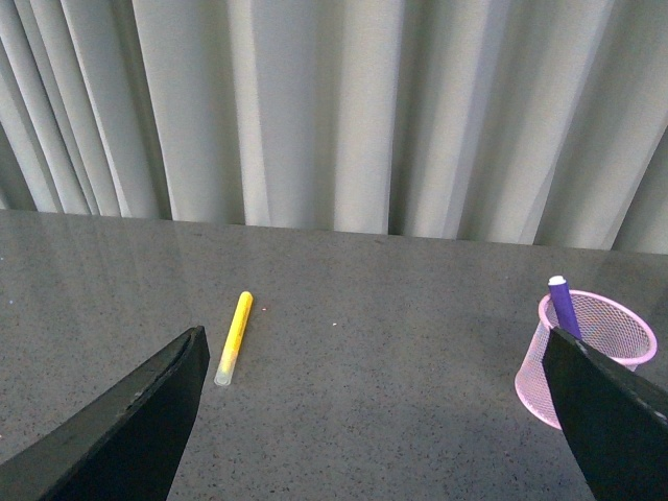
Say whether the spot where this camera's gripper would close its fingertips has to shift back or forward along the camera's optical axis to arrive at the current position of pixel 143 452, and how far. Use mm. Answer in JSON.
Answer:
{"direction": "back", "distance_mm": 29}

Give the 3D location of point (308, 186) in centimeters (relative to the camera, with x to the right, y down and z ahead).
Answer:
(-4.0, -11.0, 65.3)

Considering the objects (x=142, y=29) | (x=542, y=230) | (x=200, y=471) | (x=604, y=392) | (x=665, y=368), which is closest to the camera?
(x=604, y=392)

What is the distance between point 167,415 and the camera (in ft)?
0.26

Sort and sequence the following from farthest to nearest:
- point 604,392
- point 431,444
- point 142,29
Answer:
point 142,29, point 431,444, point 604,392

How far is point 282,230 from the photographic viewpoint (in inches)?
26.48

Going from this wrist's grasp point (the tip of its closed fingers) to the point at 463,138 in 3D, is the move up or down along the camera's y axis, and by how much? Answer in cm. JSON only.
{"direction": "up", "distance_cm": 18.6}

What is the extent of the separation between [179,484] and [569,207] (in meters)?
0.66

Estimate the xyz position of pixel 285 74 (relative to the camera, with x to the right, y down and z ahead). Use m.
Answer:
(-0.064, -0.241, 0.548)

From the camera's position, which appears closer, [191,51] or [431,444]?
[431,444]

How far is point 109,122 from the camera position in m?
0.58

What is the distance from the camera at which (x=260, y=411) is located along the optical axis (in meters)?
0.37

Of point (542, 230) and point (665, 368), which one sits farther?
point (542, 230)

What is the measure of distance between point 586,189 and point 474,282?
250 mm

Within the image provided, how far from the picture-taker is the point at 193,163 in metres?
0.63

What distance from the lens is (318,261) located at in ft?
1.96

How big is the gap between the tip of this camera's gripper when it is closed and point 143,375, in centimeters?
5.1

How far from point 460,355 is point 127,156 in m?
0.55

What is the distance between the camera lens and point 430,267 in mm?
593

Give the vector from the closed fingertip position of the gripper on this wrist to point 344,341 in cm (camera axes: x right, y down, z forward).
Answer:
(0.3, 7.2, 35.5)

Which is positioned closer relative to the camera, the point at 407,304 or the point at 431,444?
the point at 431,444

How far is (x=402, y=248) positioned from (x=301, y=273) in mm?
169

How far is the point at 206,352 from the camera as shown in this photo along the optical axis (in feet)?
0.33

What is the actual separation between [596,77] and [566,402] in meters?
0.62

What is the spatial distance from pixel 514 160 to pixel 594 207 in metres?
0.15

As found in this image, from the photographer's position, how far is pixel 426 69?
1.840ft

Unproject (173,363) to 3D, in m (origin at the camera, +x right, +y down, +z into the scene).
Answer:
(-0.032, 0.021, 0.082)
